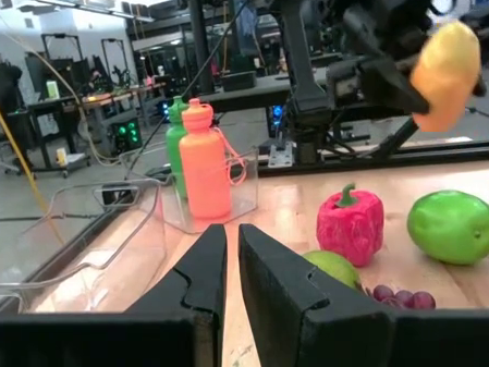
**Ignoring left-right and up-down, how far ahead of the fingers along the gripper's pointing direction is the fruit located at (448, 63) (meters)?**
0.243 meters.

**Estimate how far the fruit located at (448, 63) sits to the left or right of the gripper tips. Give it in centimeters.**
It's 22.1 centimeters right.

